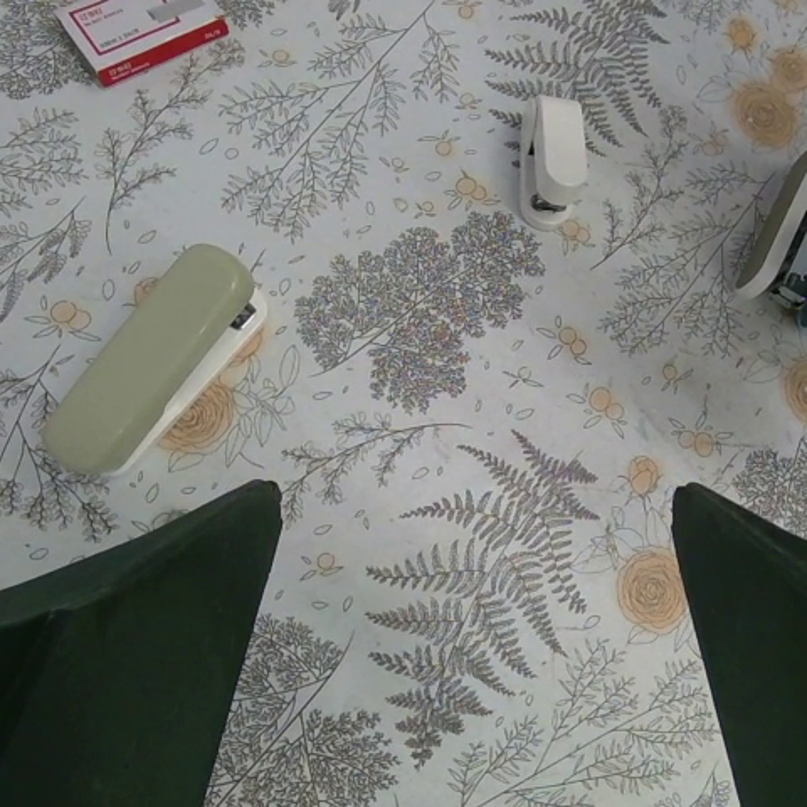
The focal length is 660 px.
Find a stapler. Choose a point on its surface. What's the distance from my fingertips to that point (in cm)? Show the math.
Where the fingertips would meet: at (471, 494), depth ~ 14.9 cm
Stapler: at (205, 310), depth ~ 25.8 cm
Forward = object depth - fingertip depth = 25.8 - 14.9 = 10.9 cm
Right of the fingertips ~ -10.8 cm
Down from the fingertips ~ -5.9 cm
Distance = sqrt(forward**2 + right**2 + down**2) = sqrt(10.9**2 + (-10.8)**2 + (-5.9)**2) = 16.4 cm
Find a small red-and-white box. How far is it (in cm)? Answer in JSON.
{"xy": [123, 37], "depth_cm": 31.1}
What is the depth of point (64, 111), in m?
0.312
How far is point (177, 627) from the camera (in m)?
0.102
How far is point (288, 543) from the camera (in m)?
0.295
